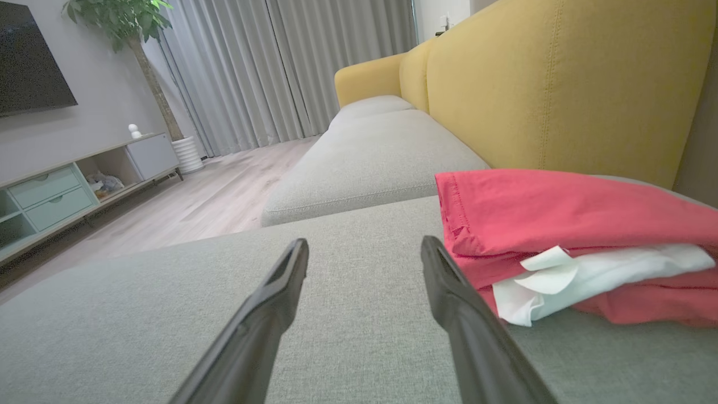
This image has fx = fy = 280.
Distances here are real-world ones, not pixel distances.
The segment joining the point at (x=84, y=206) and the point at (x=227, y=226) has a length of 1.21 m.
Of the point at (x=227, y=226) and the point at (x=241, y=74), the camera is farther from the point at (x=241, y=74).
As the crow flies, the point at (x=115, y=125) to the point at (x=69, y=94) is 0.48 m.
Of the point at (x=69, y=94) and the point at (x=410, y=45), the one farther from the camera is the point at (x=410, y=45).
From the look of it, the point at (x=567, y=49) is 0.46 m from the camera.
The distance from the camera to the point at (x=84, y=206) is 1.85 m.
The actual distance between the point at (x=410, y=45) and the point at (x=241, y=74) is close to 2.00 m.
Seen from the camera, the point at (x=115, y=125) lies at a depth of 2.58 m.
